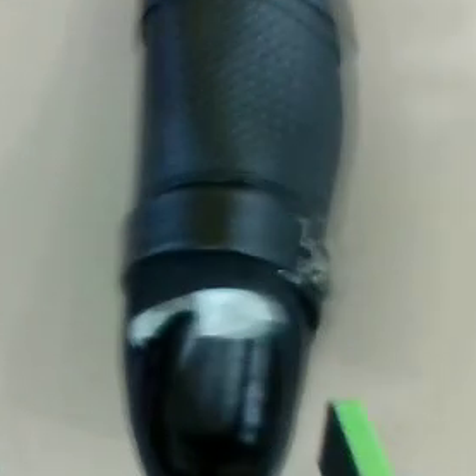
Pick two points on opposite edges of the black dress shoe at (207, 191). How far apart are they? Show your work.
Real span ≈ 6.9 cm
Edges: (139, 186), (330, 200)
Apparent span = √((330 - 139)² + (200 - 186)²) = 192 px
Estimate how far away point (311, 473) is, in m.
0.318
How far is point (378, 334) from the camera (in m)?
0.289
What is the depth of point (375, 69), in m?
0.255
